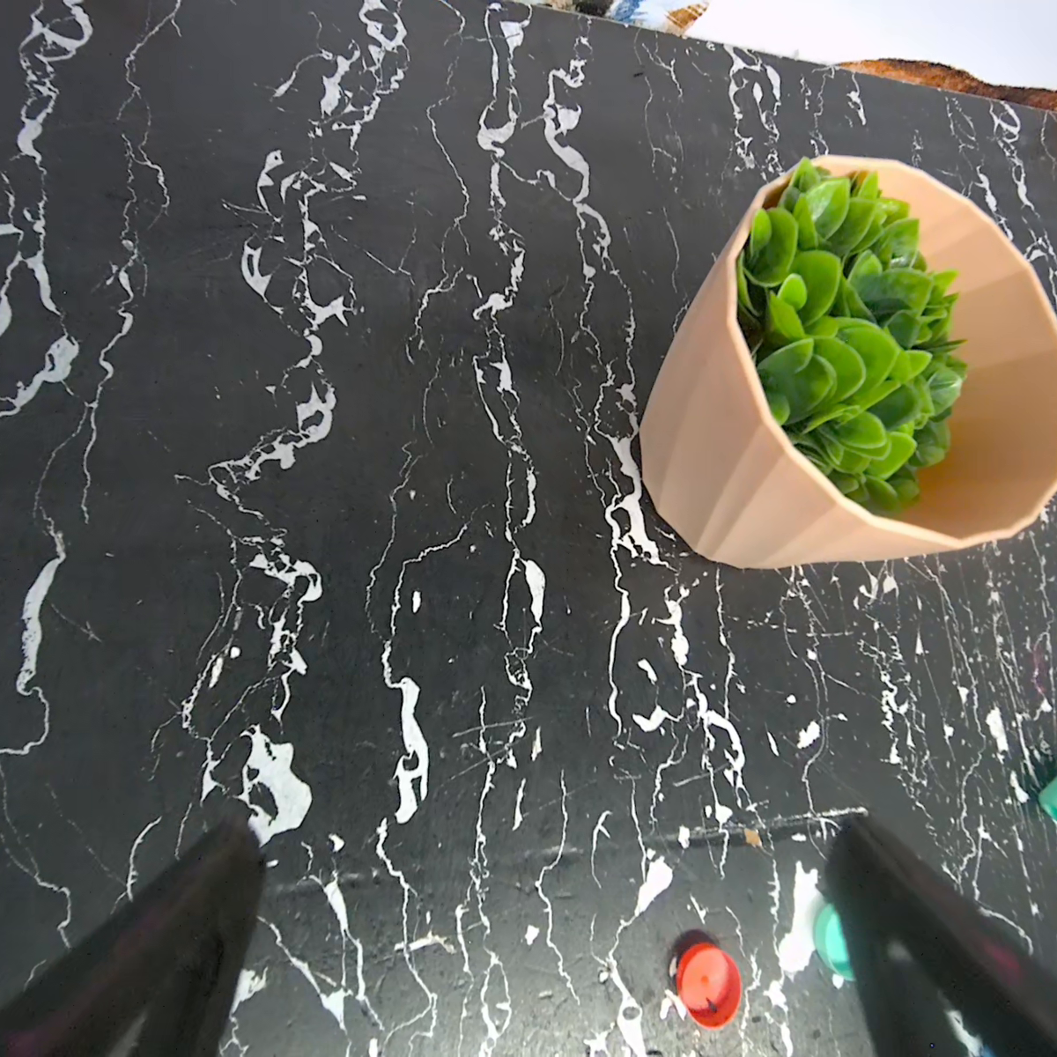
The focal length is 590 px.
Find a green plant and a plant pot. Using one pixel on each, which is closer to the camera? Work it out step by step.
Green plant: at (843, 314), depth ≈ 18.5 cm
Plant pot: at (742, 497), depth ≈ 20.8 cm
Compare the depths: 18.5 < 20.8
Closer to the camera: green plant
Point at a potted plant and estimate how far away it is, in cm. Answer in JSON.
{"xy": [795, 464], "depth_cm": 17.2}
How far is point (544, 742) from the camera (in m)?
0.253
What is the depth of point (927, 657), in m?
0.305
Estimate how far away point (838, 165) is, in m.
0.206
